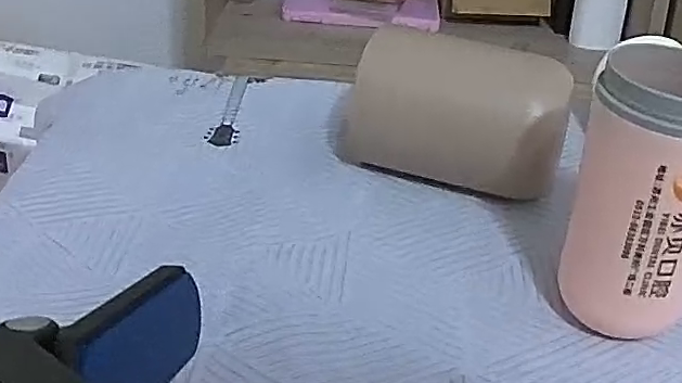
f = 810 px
If x-coordinates increased from the right edge toward the left edge, would the beige cylinder located at (441, 107) have a higher x-coordinate than the pink tumbler located at (665, 137)? yes
Would a person facing the camera need to reach to their right to get the pink tumbler located at (665, 137)? no
